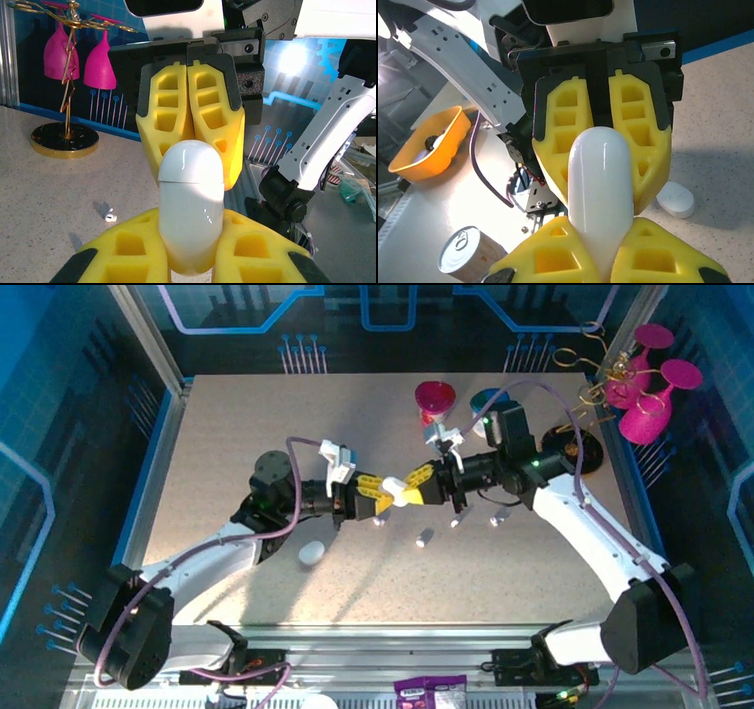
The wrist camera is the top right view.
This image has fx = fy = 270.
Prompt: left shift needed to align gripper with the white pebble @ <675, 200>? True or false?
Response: False.

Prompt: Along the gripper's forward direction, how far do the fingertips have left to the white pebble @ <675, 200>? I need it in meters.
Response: 0.238 m.

